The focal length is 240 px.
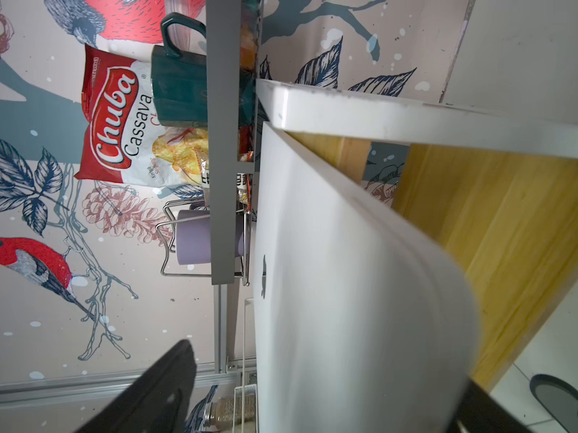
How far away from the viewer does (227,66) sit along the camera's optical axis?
276mm

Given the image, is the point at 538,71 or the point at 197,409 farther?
the point at 197,409

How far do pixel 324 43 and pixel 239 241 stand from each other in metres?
0.370

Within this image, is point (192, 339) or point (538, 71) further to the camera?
point (192, 339)

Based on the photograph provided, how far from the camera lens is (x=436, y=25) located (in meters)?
0.443

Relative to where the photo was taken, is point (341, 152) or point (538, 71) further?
point (538, 71)

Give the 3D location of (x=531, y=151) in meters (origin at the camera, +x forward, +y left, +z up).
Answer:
(0.096, -0.102, 0.025)

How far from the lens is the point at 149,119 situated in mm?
364

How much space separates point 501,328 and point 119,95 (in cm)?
51.0

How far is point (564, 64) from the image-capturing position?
0.282m

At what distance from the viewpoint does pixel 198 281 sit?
595 mm

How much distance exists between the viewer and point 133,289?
1.903 ft

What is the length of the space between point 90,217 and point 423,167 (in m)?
0.601

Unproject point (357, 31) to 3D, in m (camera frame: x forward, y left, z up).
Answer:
(0.441, -0.128, 0.320)

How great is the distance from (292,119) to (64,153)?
0.556m

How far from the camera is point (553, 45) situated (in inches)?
11.60

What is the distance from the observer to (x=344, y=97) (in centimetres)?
7.7
